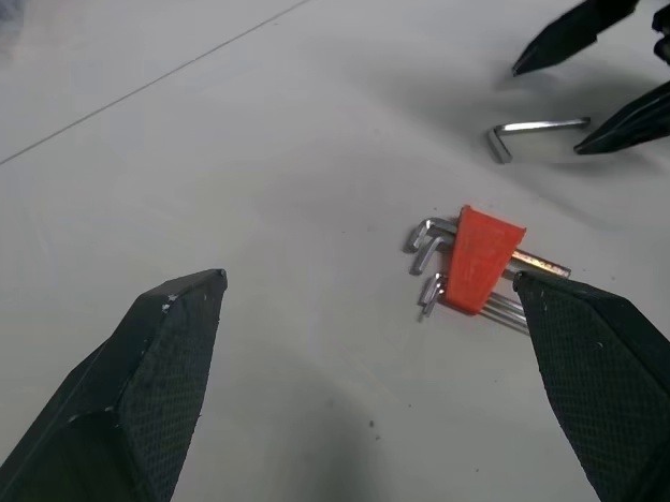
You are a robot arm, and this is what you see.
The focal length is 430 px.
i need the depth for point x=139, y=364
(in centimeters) 6.1 centimeters
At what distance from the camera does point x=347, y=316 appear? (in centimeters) 16.0 centimeters
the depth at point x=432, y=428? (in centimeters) 13.5 centimeters
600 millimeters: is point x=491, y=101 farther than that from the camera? no
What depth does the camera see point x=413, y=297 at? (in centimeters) 16.8 centimeters
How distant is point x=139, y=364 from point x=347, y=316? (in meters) 0.105 meters
